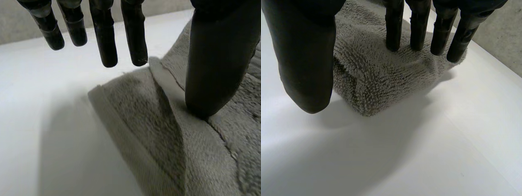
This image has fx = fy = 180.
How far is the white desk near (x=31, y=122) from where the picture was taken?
27.8 centimetres
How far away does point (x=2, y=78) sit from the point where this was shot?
37.9 centimetres
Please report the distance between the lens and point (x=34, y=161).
22.9 centimetres
